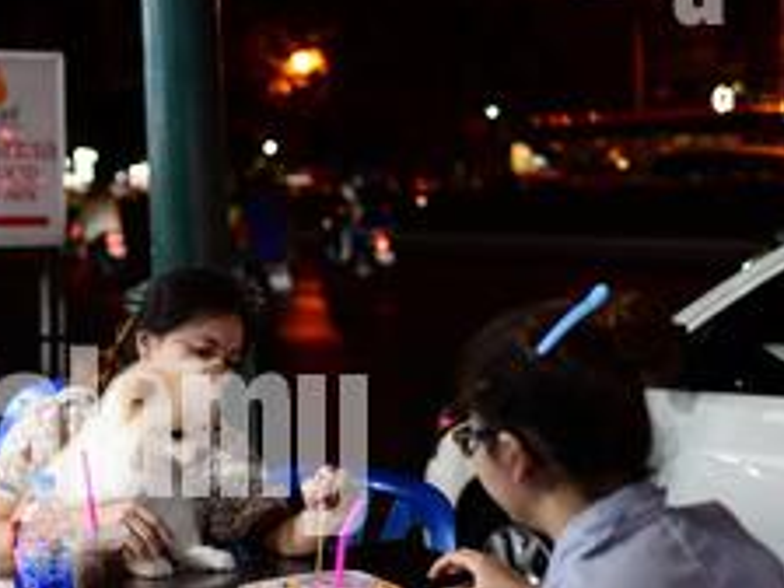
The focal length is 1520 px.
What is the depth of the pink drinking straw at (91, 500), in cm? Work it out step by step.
Endpoints: (85, 450), (95, 540)
True span ≈ 19.1 cm
Span in the image = √((95 − 85)² + (540 − 450)²) = 91 px
Depth = focal length × true span ÷ span in the image = 1520 × 19.1 ÷ 91 = 319.0 cm
